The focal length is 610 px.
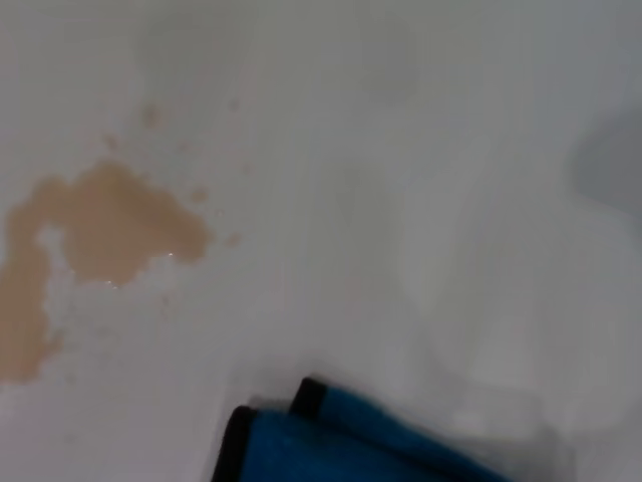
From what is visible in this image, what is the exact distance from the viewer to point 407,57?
0.799 ft

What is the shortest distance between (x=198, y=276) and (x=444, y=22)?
0.462 feet

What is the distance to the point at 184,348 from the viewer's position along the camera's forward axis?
0.783 feet

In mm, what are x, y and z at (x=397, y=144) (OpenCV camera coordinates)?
(28, -39, 240)

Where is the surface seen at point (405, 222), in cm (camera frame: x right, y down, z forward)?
(3.0, -0.8, 23.6)

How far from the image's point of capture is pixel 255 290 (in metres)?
0.239

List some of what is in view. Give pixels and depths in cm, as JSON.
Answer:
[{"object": "stains", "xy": [100, 226], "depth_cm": 25.0}]

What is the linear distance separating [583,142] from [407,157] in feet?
0.218

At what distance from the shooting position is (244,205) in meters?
0.243

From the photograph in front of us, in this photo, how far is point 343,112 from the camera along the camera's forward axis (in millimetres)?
243

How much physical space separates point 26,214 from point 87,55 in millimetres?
71

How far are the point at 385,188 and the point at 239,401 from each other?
10.0 cm

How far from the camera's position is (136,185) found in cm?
25.0

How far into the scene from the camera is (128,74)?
254mm

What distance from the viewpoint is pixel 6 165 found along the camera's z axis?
0.840ft
